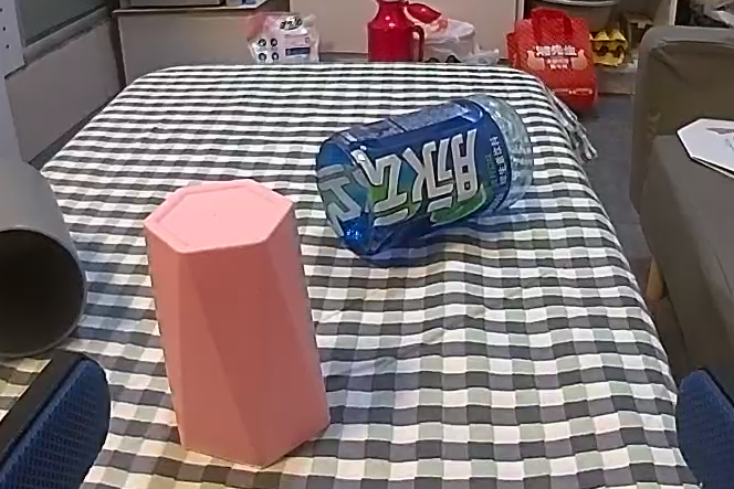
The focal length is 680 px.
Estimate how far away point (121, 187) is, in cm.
44.5
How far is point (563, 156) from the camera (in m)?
0.485
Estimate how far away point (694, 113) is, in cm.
106.3
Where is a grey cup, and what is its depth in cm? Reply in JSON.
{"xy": [10, 262], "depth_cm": 33.5}
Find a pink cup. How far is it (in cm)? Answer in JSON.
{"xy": [234, 317], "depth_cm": 22.0}
